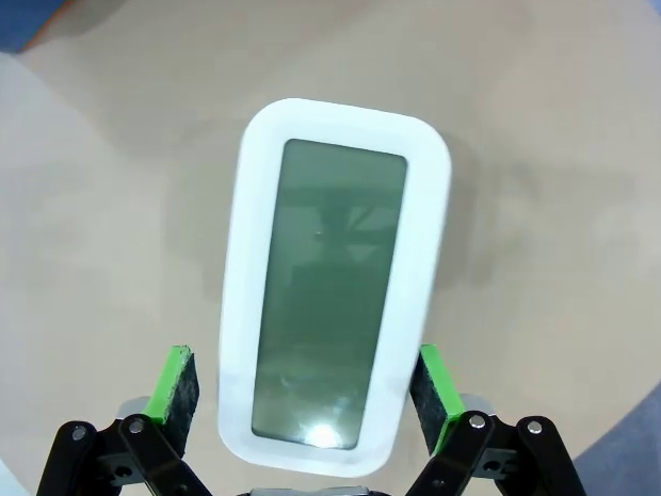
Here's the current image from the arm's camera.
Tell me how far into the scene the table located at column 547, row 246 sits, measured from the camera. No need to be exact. Roughly 17 cm
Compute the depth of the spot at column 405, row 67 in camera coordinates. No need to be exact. Roughly 16 cm
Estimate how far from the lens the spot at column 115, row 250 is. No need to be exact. Roughly 17 cm
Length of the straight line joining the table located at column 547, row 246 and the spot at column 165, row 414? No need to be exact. Roughly 17 cm
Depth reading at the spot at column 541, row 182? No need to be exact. Roughly 16 cm
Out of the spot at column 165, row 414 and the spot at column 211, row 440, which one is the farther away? The spot at column 211, row 440
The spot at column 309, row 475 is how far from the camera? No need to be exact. Roughly 19 cm
